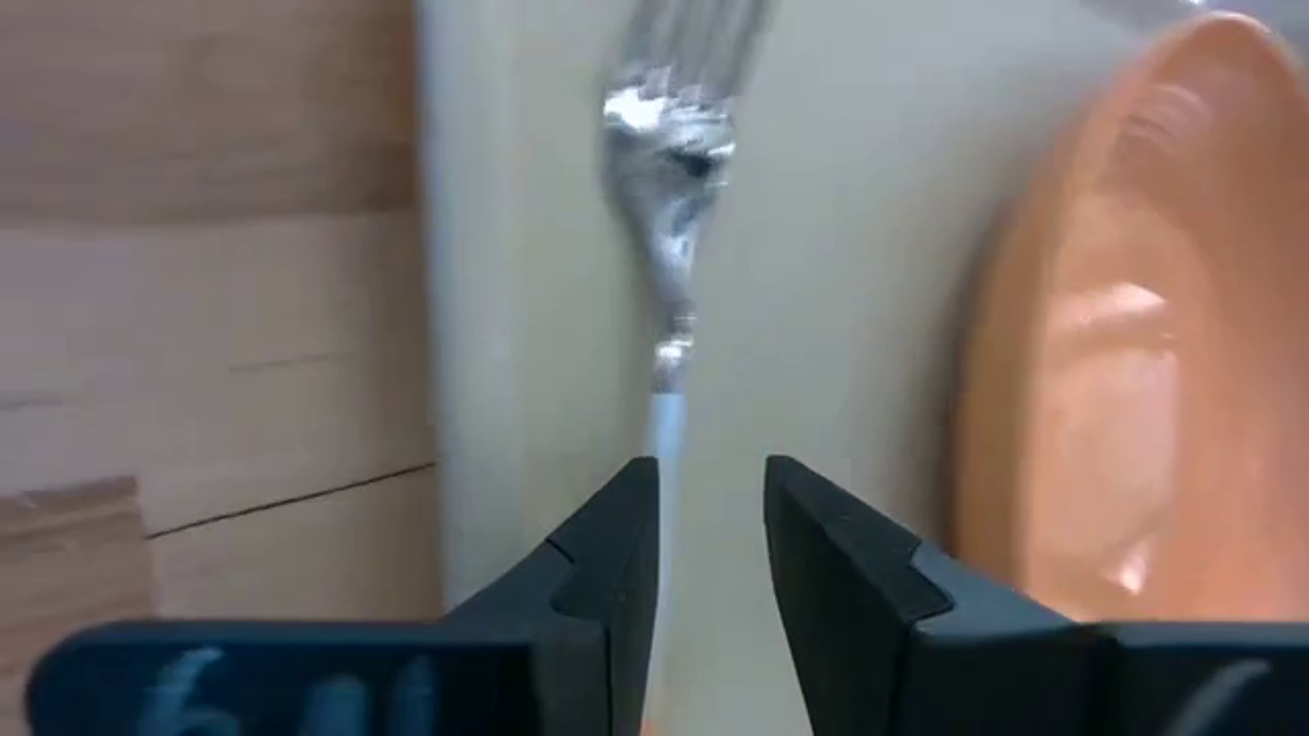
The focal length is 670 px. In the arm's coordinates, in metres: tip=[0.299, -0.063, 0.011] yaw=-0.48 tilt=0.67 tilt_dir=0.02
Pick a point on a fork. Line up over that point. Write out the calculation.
Fork: pixel (675, 166)
Going straight down, the gripper lands at: (651, 470)
Gap right in the image: about 0.006 m
Gap up in the image: about 0.058 m
Image right, in the arm's axes = (cos(yaw), sin(yaw)) = (cos(-0.48), sin(-0.48)) = (0.887, -0.462)
Image up, in the arm's axes = (-sin(yaw), cos(yaw)) = (0.462, 0.887)
Move = gap right * image right + gap up * image up = 0.006 * (0.887, -0.462) + 0.058 * (0.462, 0.887) = (0.032, 0.049) m
New position = tip + move = (0.299, -0.063) + (0.032, 0.049) = (0.331, -0.014) m
Distance to move = sqrt(0.032^2 + 0.049^2) = 0.059 m
Already lined up (within 0.02 m)? 0.059 >= 0.02, so no
